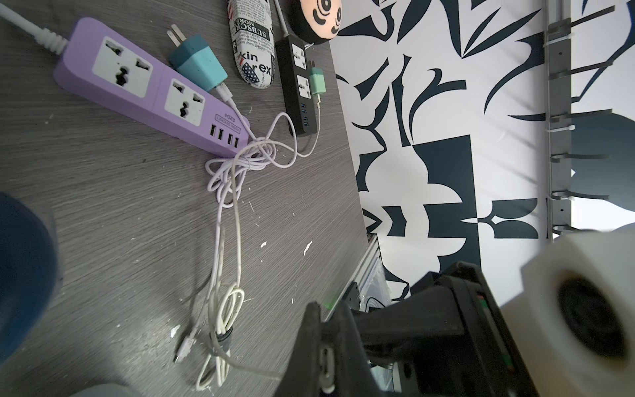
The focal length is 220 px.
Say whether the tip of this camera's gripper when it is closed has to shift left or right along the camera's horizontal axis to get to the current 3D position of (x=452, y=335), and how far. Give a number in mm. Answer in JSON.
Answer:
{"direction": "right", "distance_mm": 60}

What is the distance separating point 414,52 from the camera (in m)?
0.56

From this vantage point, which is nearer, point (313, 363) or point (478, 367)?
point (313, 363)

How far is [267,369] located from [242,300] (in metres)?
0.12

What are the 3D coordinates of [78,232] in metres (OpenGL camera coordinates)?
(-0.193, -0.030, -0.174)

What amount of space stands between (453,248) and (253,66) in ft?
2.18

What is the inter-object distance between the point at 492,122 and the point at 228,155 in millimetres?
586

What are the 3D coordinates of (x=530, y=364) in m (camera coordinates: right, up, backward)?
(0.088, -0.069, -0.094)

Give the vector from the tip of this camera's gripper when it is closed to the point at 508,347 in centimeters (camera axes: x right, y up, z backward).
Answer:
(8.1, -1.4, -0.2)

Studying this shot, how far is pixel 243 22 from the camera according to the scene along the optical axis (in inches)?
11.56

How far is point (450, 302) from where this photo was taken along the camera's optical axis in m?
0.11

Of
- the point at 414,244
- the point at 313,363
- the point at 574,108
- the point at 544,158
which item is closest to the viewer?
the point at 313,363

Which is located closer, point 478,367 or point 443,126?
point 478,367

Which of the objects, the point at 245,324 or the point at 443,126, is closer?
the point at 245,324

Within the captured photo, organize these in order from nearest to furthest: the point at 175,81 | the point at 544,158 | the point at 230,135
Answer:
the point at 175,81
the point at 230,135
the point at 544,158

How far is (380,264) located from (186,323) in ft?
2.03

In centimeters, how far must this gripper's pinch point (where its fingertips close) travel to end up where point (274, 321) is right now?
28.9

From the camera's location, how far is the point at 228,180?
0.898 ft

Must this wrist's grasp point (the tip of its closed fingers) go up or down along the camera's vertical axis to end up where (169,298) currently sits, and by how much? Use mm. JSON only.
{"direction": "down", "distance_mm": 52}

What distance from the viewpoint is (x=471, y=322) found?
0.335 ft

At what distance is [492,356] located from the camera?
94 mm

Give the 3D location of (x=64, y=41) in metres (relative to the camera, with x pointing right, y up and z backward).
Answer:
(-0.184, 0.099, -0.157)

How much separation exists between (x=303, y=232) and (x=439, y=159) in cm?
41.8

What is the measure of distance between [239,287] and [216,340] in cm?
5.7

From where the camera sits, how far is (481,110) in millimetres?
528

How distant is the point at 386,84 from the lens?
60.4 cm

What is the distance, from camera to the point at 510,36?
471mm
